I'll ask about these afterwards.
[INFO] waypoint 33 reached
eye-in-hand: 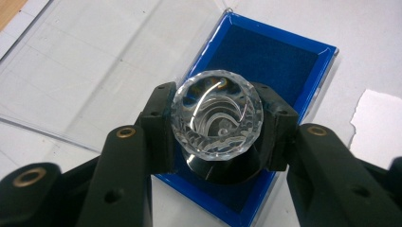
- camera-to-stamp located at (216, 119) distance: 3.8 inches
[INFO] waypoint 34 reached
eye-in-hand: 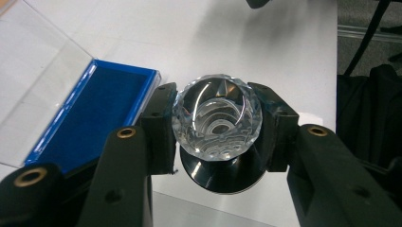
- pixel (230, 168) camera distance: 3.9 inches
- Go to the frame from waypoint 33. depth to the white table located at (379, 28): 6.0 inches
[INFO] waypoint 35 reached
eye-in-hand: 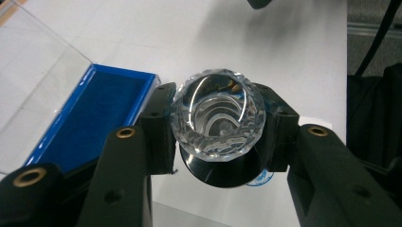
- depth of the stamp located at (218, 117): 3.6 inches
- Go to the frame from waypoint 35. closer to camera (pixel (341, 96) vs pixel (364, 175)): Pixel (364, 175)
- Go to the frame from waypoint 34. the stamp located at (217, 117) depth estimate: 3.7 inches
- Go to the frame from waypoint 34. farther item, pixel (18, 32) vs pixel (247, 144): Pixel (18, 32)
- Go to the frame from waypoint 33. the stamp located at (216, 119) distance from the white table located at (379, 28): 6.0 inches
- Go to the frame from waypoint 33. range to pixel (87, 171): 2.8 inches
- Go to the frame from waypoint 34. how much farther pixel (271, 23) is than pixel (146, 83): 1.8 inches
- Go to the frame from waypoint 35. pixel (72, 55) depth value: 10.8 inches
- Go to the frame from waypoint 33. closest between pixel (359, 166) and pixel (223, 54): Pixel (359, 166)
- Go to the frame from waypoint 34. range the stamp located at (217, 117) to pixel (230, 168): 1.0 inches
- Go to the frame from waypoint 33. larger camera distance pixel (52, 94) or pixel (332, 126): Pixel (52, 94)
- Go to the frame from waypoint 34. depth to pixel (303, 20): 10.3 inches
